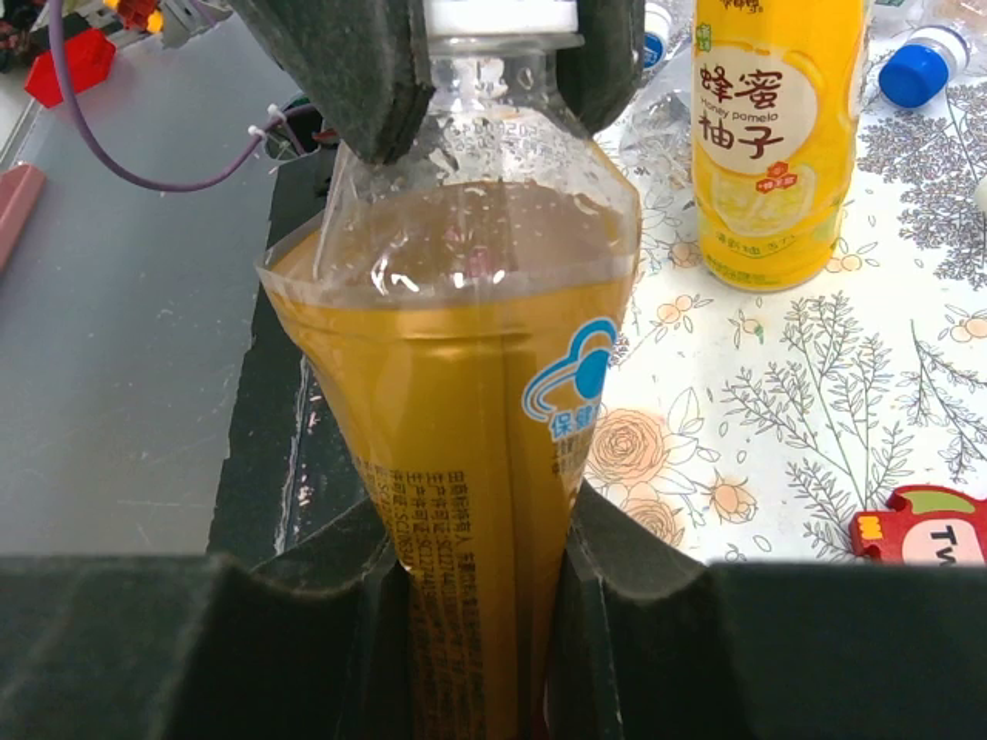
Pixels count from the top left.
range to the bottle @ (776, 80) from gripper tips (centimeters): 16.7
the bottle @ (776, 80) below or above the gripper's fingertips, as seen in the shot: above
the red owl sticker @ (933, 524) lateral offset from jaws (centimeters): right by 16.5
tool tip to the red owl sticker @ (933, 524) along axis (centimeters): 2.1
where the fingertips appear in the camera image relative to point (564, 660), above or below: above
